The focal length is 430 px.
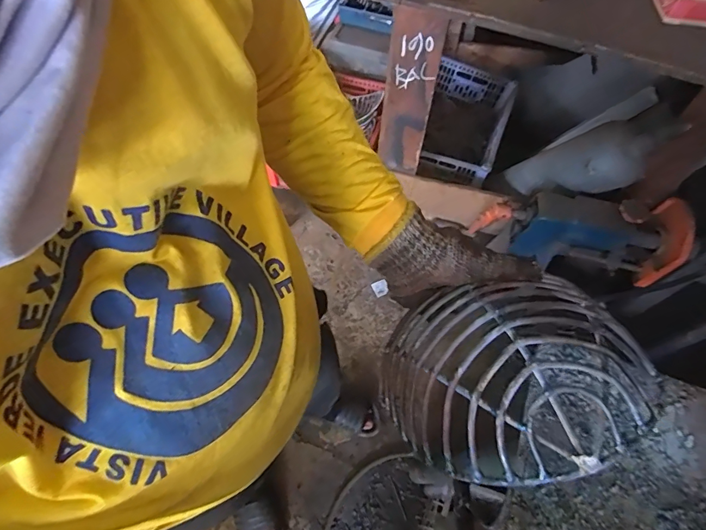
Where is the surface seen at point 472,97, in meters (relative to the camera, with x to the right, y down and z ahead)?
(0.438, -0.611, 1.557)

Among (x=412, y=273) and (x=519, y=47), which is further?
(x=519, y=47)

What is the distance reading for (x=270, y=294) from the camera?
282 mm

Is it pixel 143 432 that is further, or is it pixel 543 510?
pixel 543 510

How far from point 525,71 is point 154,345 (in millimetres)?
1759

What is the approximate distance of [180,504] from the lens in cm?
28.3

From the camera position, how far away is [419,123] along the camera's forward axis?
1109 millimetres

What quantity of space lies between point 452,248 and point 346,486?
92.6cm

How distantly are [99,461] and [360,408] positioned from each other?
3.291 feet

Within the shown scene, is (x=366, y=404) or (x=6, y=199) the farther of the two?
(x=366, y=404)

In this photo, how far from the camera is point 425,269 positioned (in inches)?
15.78

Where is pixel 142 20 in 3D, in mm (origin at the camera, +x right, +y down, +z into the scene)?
(-81, -94, 164)

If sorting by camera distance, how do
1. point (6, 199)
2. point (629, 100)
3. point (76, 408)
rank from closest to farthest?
1. point (6, 199)
2. point (76, 408)
3. point (629, 100)

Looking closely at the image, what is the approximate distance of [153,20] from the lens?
16.8 centimetres

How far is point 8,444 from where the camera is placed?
0.179m

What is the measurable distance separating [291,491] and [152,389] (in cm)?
100.2

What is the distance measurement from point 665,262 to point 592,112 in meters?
0.636

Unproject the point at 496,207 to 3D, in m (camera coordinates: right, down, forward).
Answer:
(0.385, -0.153, 1.141)

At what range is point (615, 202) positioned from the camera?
41.50 inches

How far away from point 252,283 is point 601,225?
3.356 feet

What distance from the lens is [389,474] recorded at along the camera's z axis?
1.124 metres

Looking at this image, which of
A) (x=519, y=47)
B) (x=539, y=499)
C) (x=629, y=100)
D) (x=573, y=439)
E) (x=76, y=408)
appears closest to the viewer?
(x=76, y=408)

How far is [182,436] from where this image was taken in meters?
0.244
